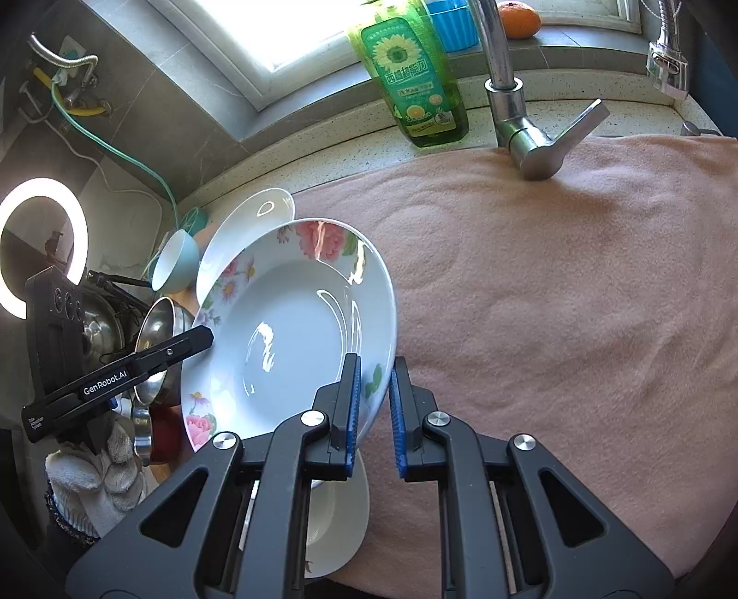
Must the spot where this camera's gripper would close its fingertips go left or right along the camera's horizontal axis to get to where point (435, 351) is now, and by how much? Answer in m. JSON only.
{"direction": "right", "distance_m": 0.046}

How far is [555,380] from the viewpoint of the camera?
153mm

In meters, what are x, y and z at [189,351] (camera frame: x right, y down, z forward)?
(-0.135, 0.045, 0.179)

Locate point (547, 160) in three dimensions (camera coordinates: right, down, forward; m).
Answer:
(0.146, -0.108, 0.183)

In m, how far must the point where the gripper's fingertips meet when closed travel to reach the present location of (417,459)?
0.065

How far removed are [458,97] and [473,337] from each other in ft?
0.870

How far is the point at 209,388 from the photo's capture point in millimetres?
178

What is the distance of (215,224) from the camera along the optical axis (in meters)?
0.449

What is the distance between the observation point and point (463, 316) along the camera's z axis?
0.200m

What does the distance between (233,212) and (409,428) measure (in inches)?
15.62

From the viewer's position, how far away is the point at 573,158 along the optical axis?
7.72 inches

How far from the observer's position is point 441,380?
191mm

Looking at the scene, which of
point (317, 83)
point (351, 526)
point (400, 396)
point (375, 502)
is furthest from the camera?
point (317, 83)

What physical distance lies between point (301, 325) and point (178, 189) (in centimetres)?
65.9

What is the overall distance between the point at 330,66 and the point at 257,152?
0.214 meters

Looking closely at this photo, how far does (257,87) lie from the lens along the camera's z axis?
1.423 feet

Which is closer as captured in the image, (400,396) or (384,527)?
(400,396)

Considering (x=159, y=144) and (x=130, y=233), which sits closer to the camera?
(x=159, y=144)

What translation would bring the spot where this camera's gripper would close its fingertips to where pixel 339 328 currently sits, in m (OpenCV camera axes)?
(-0.019, -0.015, 0.033)

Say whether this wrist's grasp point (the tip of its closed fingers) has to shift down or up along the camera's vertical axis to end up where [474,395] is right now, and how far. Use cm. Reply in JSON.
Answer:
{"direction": "down", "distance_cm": 3.4}

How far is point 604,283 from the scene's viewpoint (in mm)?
156

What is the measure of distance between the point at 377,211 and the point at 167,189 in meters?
0.462

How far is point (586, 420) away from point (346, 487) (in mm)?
171

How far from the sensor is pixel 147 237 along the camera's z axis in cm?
56.7

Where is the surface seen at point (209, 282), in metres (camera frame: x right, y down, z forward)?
(-0.217, -0.012, 0.341)

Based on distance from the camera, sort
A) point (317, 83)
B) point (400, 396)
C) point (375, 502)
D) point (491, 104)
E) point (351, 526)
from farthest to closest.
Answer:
point (317, 83) > point (491, 104) > point (375, 502) > point (351, 526) > point (400, 396)
